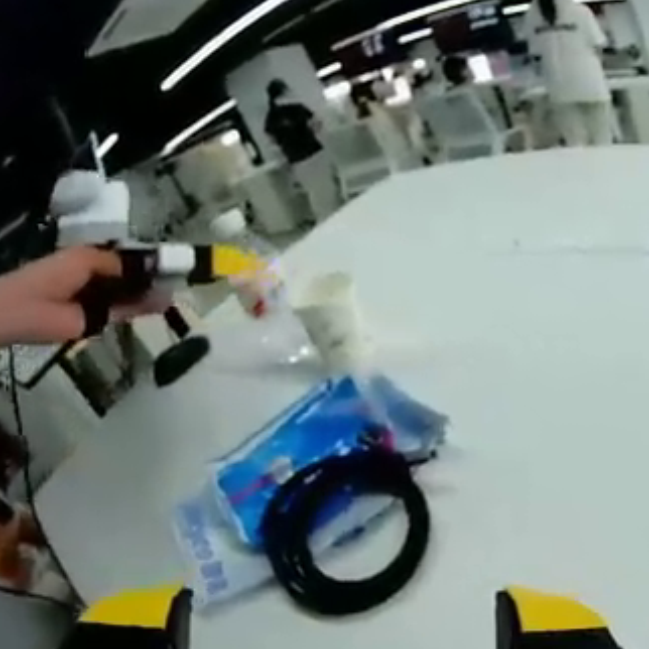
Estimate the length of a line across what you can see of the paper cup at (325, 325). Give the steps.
Actual span ~ 4.8 cm
Opposite edges: (307, 330), (358, 318)
Span in pixels = sqrt((358 - 307)**2 + (330 - 318)**2) = 52 px
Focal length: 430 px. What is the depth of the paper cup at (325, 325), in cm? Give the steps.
Distance = focal length * actual span / span in pixels = 430 * 4.8 / 52 = 39.7 cm
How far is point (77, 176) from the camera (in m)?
0.278
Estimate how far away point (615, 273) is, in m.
0.360
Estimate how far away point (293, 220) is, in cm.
387.0
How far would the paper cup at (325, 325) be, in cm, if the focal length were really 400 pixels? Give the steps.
Distance = focal length * actual span / span in pixels = 400 * 4.8 / 52 = 36.9 cm
